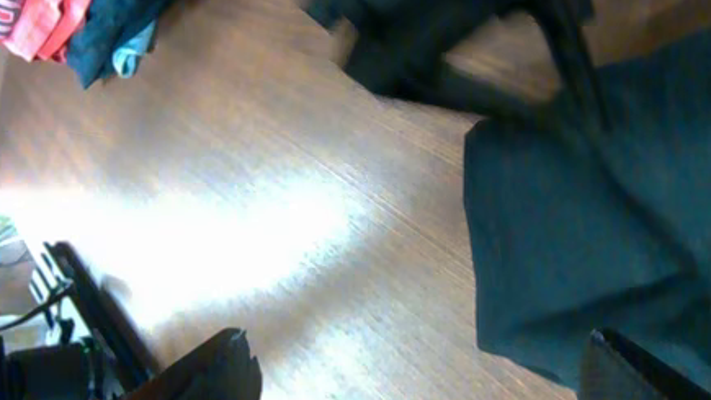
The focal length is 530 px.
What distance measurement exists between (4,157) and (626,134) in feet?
2.925

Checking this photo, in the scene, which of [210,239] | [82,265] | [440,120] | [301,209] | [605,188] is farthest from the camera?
[82,265]

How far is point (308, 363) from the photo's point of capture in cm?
36.6

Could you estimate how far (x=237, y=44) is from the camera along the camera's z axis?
1.454 feet

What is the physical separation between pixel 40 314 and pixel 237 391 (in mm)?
593

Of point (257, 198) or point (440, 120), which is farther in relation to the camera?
point (257, 198)

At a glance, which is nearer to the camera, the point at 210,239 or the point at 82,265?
the point at 210,239

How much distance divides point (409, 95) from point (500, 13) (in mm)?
38

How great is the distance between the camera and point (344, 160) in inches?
13.87

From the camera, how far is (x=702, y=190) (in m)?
0.177

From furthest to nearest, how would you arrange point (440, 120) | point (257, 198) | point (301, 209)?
point (257, 198)
point (301, 209)
point (440, 120)

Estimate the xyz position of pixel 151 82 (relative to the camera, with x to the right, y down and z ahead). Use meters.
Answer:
(-0.200, -0.117, 0.541)

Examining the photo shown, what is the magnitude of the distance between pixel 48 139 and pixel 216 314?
0.434 m

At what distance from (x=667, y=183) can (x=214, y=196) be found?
35.3 cm

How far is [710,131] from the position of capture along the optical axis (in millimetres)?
175

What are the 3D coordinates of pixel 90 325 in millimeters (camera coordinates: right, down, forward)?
(-247, 117, 539)

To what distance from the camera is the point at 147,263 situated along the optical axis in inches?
20.54

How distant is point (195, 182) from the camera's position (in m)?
0.475

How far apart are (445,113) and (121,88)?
419 mm

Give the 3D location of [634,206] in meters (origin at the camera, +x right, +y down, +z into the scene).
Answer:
(0.107, 0.003, 0.192)

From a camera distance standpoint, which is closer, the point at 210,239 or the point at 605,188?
the point at 605,188

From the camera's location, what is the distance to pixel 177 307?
0.481 metres

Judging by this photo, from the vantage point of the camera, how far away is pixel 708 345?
6.82 inches
